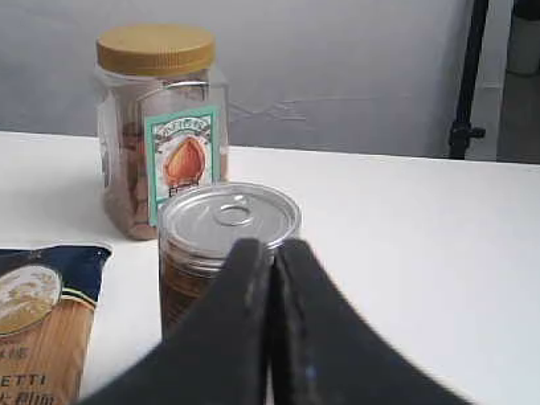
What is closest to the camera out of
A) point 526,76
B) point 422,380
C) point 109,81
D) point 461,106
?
point 422,380

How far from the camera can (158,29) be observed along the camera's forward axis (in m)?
0.536

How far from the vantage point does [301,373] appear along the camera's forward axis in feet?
0.247

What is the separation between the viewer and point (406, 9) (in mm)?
911

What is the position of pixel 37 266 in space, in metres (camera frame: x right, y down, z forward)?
(-0.161, 0.044, 0.458)

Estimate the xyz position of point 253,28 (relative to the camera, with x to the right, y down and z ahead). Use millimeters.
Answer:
(-24, -252, 924)

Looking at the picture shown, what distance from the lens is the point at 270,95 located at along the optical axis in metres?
0.975

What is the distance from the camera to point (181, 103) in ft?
1.659

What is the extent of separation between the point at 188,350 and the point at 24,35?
3.172ft

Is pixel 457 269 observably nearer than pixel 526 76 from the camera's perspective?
Yes

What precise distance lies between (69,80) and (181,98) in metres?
0.533

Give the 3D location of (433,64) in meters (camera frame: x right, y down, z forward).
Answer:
(0.241, -0.204, 0.952)

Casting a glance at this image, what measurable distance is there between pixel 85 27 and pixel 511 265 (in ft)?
2.238

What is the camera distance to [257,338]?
8.5 centimetres

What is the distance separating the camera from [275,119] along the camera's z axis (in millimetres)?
993

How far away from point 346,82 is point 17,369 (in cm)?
69.9

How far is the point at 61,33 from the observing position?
93.6cm

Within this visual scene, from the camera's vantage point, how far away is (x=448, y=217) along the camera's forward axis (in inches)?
23.26

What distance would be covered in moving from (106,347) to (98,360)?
13 mm

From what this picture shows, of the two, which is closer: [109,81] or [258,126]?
[109,81]

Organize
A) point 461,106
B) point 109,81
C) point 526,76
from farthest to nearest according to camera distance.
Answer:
point 526,76
point 461,106
point 109,81

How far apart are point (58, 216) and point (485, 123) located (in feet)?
2.162

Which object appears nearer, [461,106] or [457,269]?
[457,269]
